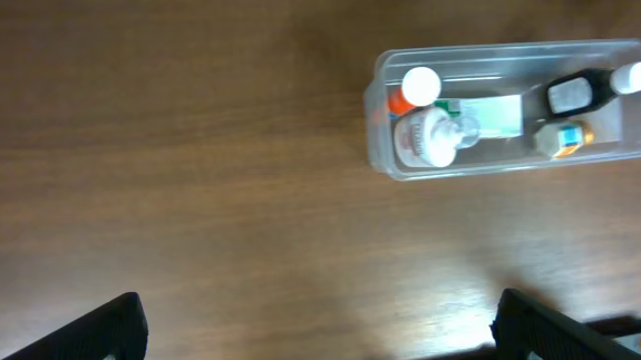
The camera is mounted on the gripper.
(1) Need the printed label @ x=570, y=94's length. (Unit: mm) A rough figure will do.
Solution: 51 millimetres.
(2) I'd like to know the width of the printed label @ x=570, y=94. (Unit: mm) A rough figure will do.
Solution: 35 millimetres.
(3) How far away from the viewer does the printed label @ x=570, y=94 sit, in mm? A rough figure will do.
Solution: 451 millimetres.
